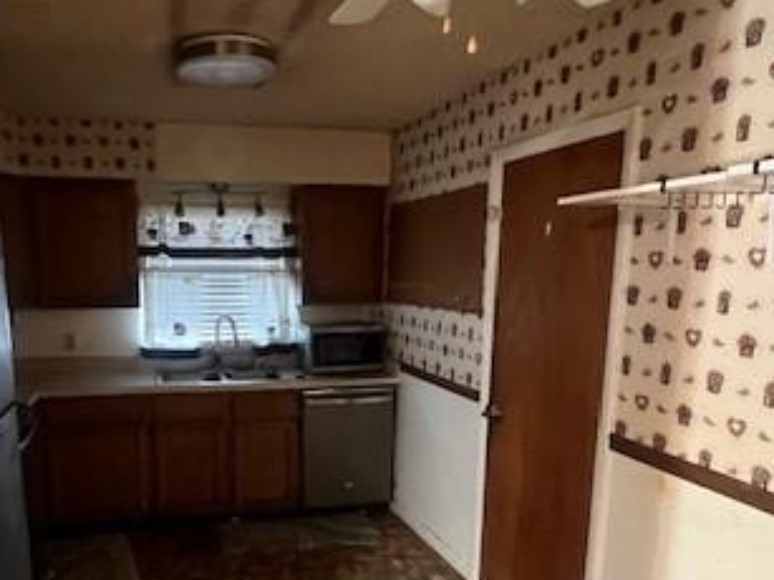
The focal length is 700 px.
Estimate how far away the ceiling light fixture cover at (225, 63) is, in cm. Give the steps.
Endpoints: (171, 62), (278, 62)
True size ≈ 37.5 cm
Size in the image = 278 - 171 = 107 px
Depth = focal length * true size / size in the image = 700 * 37.5 / 107 = 245.3 cm
